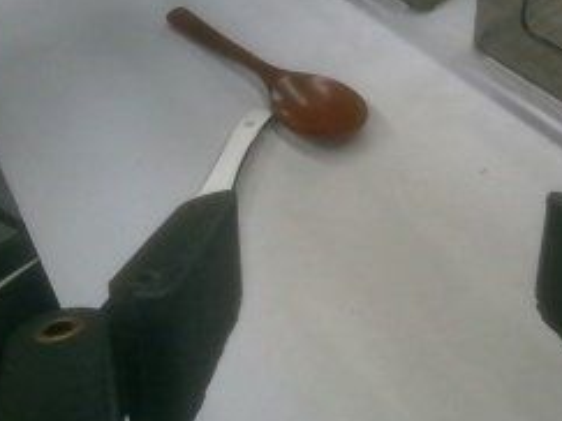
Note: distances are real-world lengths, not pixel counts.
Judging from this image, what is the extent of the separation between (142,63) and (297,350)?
220 mm

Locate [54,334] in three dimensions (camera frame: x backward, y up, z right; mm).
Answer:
(-70, -16, -29)

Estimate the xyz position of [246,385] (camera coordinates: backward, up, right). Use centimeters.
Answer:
(-21.3, -7.2, -1.3)

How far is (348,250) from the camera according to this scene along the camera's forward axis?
0.23m

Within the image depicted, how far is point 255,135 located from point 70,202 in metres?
0.11

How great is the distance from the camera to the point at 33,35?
1.237 ft

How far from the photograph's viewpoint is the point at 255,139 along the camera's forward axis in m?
0.27

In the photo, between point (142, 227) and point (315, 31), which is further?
point (315, 31)

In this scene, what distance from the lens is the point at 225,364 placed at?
0.22 m

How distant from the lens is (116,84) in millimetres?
332

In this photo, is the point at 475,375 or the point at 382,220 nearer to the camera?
the point at 475,375

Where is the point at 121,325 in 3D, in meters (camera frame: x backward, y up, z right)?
(-0.070, -0.015, -0.021)

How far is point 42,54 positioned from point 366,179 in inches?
9.89

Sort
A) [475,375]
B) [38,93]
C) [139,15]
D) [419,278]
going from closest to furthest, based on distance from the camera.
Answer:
[475,375] → [419,278] → [38,93] → [139,15]

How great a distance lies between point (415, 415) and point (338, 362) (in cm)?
3.6

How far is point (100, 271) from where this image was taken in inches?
10.22

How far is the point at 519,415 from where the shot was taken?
0.18 m

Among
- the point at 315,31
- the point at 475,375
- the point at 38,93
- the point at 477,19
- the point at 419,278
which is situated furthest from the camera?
the point at 38,93

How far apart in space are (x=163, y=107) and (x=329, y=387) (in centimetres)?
19.3

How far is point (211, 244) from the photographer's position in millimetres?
84

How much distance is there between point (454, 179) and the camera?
24.1 centimetres

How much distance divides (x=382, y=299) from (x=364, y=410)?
0.05m

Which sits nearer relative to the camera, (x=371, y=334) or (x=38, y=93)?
(x=371, y=334)
